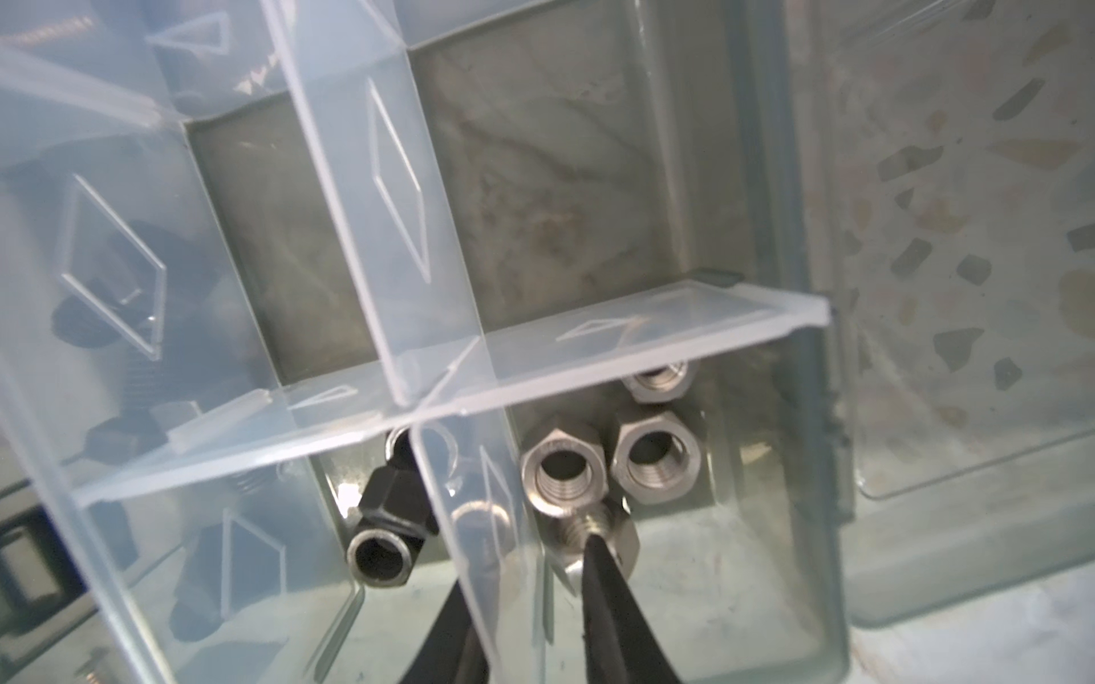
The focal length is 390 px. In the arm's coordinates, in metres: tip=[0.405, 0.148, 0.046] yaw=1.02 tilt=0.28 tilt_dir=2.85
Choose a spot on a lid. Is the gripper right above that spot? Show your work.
Lid: pixel (948, 297)
Going straight down, the gripper lands at: (535, 559)
Error right in the image: about 0.113 m
Error up in the image: about 0.057 m
Image right, in the arm's axes = (cos(yaw), sin(yaw)) = (cos(1.02), sin(1.02)) = (0.523, 0.852)
Image up, in the arm's axes = (-sin(yaw), cos(yaw)) = (-0.852, 0.523)
Move = error right * image right + error up * image up = 0.113 * (0.523, 0.852) + 0.057 * (-0.852, 0.523) = (0.011, 0.126) m
Target = tip + move = (0.405, 0.148) + (0.011, 0.126) = (0.416, 0.274) m
Length of the move = sqrt(0.011^2 + 0.126^2) = 0.126 m
Lined up (within 0.02 m)? 0.126 >= 0.02, so no
